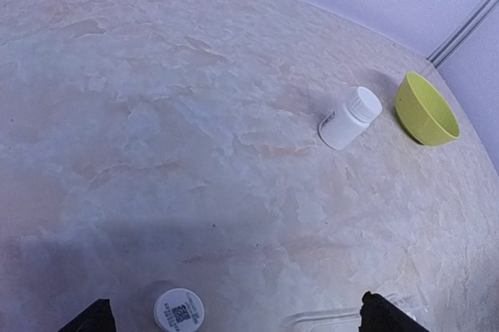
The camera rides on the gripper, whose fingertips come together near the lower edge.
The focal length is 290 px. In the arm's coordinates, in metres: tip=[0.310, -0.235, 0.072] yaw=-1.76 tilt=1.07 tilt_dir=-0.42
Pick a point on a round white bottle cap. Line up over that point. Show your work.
Round white bottle cap: at (178, 310)
Going straight down, the gripper lands at: (197, 324)
Error right in the picture ≈ -0.011 m
Error up in the picture ≈ 0.007 m
Picture right, in the arm's axes = (cos(yaw), sin(yaw)) = (cos(-1.76), sin(-1.76)) = (-0.188, -0.982)
Picture up, in the arm's axes = (-sin(yaw), cos(yaw)) = (0.982, -0.188)
Move = error right · picture right + error up · picture up = -0.011 · (-0.188, -0.982) + 0.007 · (0.982, -0.188) = (0.009, 0.009) m
New position = tip + move = (0.310, -0.235) + (0.009, 0.009) = (0.319, -0.226) m
Length of the move = √(0.009² + 0.009²) = 0.013 m
Lined up to begin with (within 0.02 m)? 0.013 < 0.02, so yes
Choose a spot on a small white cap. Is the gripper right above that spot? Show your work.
Small white cap: at (363, 104)
Going straight down, the gripper lands at: (197, 324)
Error right in the picture ≈ 0.117 m
Error up in the picture ≈ 0.155 m
Picture right, in the arm's axes = (cos(yaw), sin(yaw)) = (cos(-1.76), sin(-1.76)) = (-0.188, -0.982)
Picture up, in the arm's axes = (-sin(yaw), cos(yaw)) = (0.982, -0.188)
Move = error right · picture right + error up · picture up = 0.117 · (-0.188, -0.982) + 0.155 · (0.982, -0.188) = (0.130, -0.144) m
New position = tip + move = (0.310, -0.235) + (0.130, -0.144) = (0.440, -0.379) m
Length of the move = √(0.130² + (-0.144)²) = 0.194 m
Lined up (within 0.02 m)? 0.194 ≥ 0.02, so no
